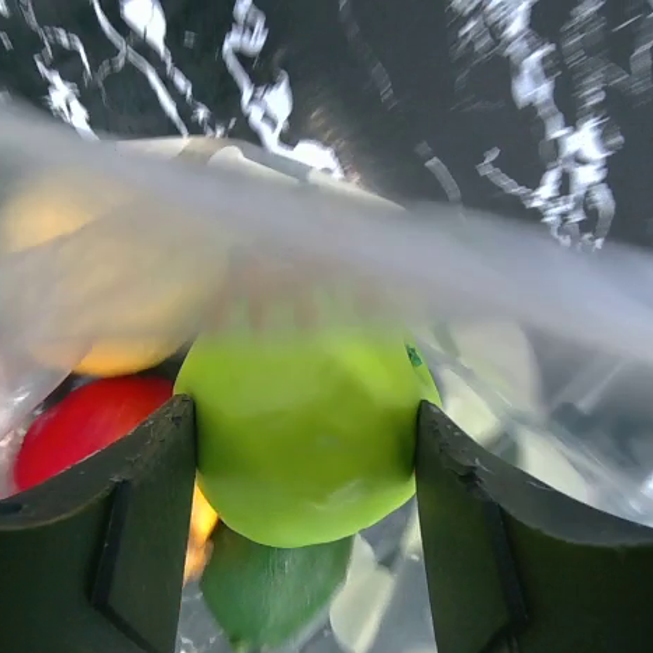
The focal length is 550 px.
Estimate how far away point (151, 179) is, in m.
0.218
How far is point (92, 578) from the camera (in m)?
0.069
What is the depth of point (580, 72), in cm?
30.0
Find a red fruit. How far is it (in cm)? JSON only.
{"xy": [106, 408], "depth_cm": 19.5}
